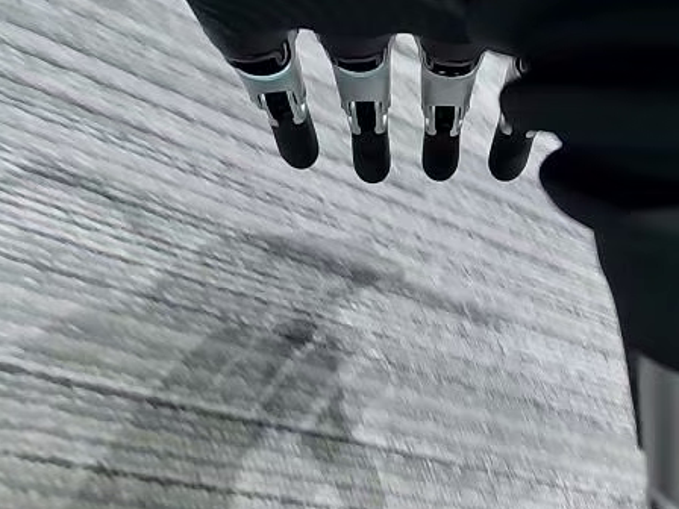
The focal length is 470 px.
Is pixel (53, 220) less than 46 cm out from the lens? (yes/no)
Yes
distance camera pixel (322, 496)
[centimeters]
About 22.0 cm
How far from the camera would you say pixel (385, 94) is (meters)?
About 0.156 m
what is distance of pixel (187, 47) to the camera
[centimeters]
About 30.6 cm
